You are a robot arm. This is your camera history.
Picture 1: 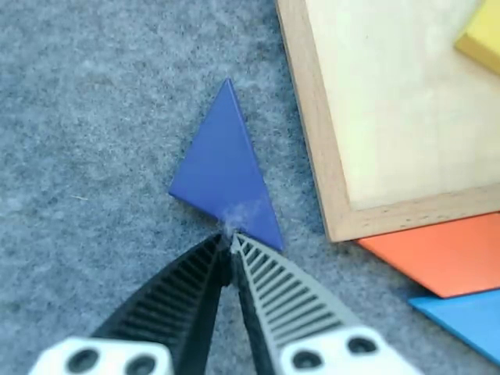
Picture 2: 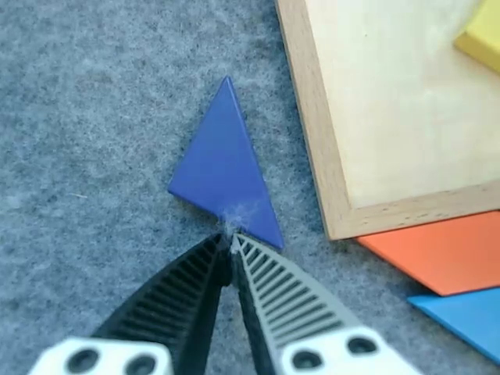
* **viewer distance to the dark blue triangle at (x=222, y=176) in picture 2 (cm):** 12
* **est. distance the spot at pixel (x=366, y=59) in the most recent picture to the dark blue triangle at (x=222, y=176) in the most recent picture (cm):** 7
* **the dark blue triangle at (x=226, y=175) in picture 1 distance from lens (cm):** 12
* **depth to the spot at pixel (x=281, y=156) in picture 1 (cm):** 13
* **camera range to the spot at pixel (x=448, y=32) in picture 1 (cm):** 13
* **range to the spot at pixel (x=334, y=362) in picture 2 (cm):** 7
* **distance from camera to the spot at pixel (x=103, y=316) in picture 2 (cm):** 13
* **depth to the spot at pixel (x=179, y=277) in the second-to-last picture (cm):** 10
